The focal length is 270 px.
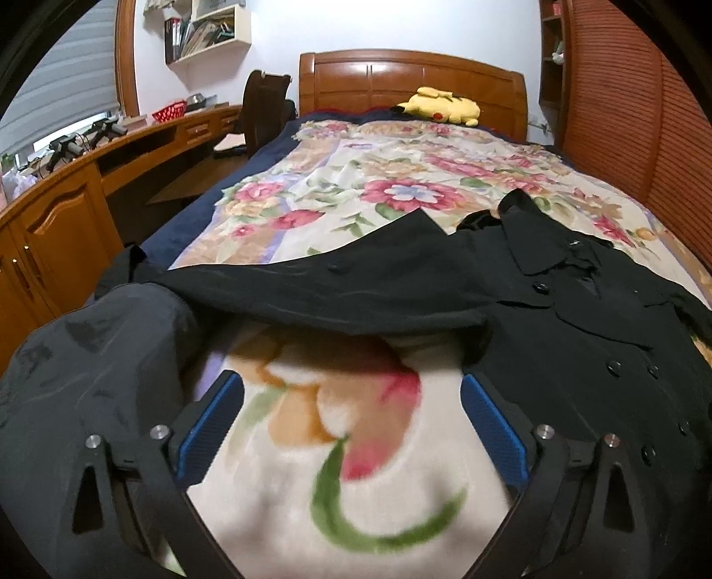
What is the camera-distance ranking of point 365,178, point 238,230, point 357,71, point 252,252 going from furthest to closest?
point 357,71 > point 365,178 > point 238,230 > point 252,252

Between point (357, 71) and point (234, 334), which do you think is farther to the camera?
point (357, 71)

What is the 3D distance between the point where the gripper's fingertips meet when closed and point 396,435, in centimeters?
8.0

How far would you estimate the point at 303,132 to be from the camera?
1.101 metres

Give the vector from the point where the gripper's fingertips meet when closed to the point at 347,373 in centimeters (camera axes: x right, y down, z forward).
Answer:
(-0.5, 2.7, 8.1)

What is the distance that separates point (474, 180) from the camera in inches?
24.10

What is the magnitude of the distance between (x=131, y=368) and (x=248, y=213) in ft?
1.250

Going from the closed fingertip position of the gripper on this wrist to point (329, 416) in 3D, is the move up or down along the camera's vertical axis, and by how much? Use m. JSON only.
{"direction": "down", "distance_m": 0.052}

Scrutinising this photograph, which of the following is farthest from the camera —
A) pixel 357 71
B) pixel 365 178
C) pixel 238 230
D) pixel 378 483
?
pixel 357 71

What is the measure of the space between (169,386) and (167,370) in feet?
0.040

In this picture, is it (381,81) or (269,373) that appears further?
(381,81)

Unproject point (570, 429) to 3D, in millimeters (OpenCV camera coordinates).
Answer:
(164, 101, 140)

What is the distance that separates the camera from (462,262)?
0.236 m

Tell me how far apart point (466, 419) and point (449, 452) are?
0.099 feet

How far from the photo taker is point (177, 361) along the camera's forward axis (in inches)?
6.66

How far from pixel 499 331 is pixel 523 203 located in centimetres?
32.5

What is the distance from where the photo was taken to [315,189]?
1.765 ft

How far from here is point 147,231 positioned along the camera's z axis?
88.9cm

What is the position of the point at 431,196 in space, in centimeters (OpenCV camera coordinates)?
(15.1, -19.4, 49.6)

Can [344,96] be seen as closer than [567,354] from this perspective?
No

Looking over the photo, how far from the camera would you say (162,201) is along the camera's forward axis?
83.8 cm

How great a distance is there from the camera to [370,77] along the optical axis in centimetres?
125.5

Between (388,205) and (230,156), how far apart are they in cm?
111.7

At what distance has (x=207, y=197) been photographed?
536mm

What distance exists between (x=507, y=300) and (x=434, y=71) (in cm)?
172.1

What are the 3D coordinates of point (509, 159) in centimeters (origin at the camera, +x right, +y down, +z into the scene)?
(65.1, -57.1, 90.6)

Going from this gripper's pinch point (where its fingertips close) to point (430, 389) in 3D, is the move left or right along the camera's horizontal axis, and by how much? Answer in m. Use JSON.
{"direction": "right", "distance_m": 0.059}
